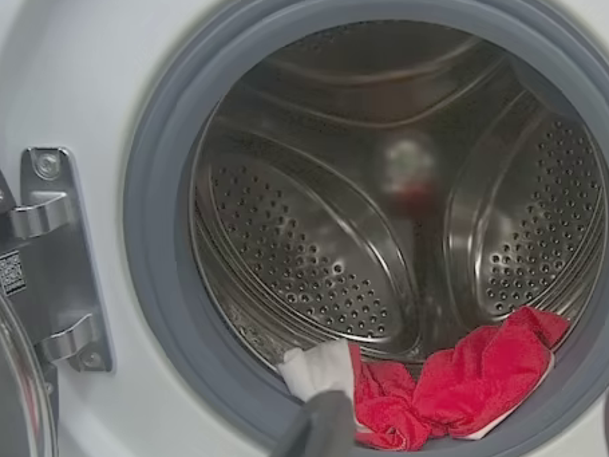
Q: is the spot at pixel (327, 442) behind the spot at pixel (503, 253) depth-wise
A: no
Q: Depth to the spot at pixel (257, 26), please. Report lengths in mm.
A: around 396 mm
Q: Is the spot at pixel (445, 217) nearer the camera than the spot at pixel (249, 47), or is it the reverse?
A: the spot at pixel (249, 47)
